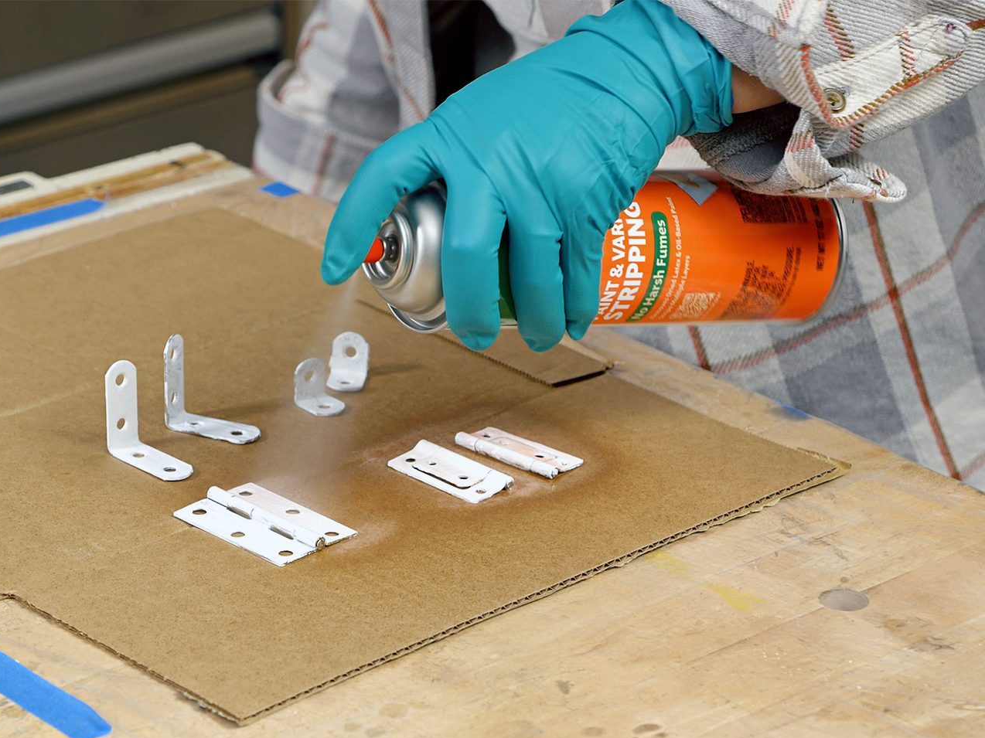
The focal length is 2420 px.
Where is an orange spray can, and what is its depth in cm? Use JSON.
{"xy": [651, 255], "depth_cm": 106.3}
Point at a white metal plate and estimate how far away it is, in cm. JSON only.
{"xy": [263, 523], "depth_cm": 102.9}
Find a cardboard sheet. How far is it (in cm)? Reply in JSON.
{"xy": [113, 535], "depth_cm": 101.7}
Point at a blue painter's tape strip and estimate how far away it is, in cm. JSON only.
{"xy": [31, 692], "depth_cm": 92.9}
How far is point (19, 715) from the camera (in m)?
0.92
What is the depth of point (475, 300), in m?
1.03
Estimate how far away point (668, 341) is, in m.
1.24
